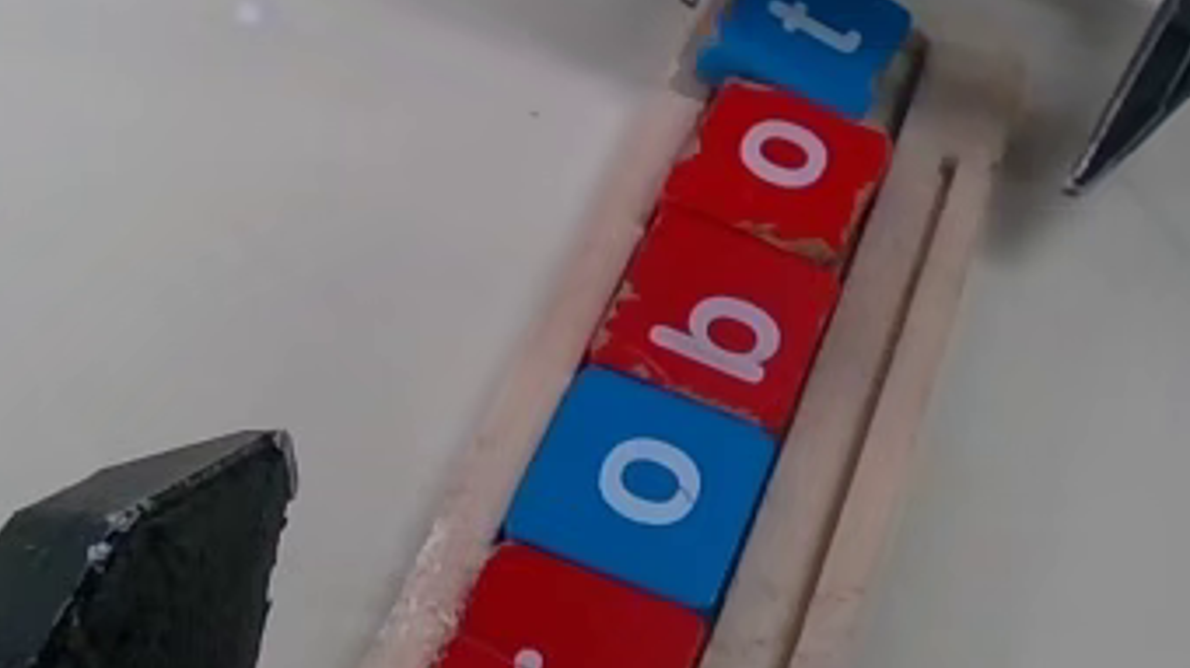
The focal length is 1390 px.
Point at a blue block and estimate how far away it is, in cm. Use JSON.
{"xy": [645, 484], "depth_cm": 19.7}
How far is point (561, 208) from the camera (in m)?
0.23
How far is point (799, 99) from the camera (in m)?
0.24
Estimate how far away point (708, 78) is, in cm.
24.8
